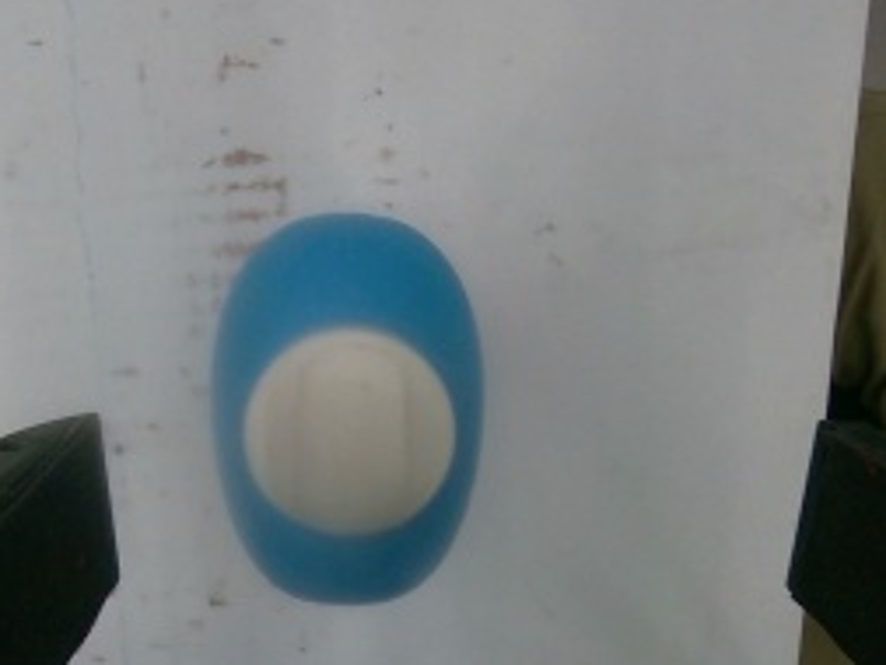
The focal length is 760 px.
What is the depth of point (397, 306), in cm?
13.1
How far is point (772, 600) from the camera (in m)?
0.327
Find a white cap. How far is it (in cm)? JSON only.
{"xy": [344, 432], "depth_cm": 10.6}
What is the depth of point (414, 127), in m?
0.284
